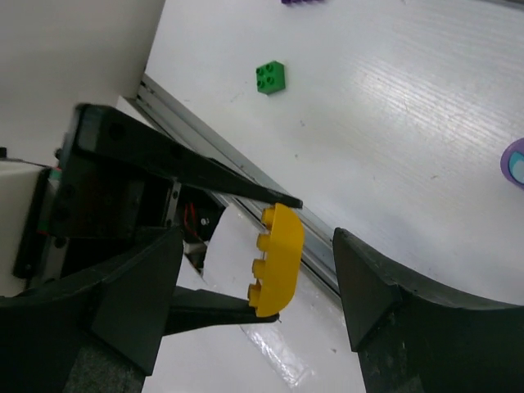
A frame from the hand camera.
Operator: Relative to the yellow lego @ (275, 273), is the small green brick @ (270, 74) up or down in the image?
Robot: up
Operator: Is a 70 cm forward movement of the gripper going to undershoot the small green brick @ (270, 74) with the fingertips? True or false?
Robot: false
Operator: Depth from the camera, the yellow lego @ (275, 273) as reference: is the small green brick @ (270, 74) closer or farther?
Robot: farther
